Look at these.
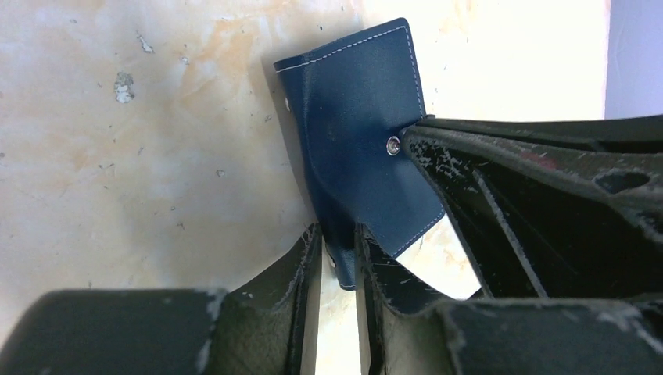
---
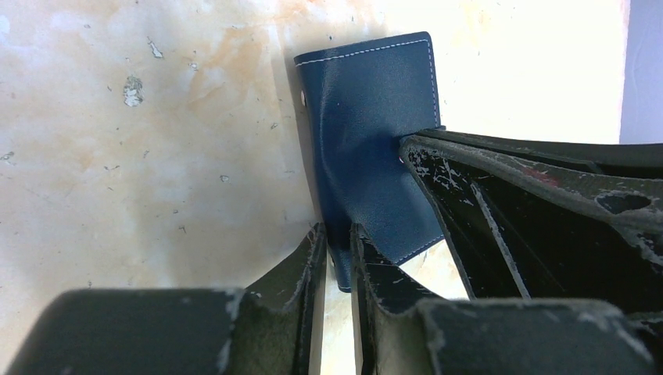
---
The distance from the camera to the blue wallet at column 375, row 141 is 15 cm.
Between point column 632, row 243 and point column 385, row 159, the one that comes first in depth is point column 632, row 243.
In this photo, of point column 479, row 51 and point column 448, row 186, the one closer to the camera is point column 448, row 186.
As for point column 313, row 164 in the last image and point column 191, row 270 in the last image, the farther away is point column 313, row 164 in the last image.
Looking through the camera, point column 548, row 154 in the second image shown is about 10 cm away.
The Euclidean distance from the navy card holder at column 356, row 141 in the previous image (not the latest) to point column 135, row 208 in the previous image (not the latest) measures 9 cm.
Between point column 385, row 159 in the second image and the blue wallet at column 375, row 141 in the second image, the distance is 1 cm.
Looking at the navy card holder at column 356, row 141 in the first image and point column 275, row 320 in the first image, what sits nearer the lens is point column 275, row 320 in the first image.
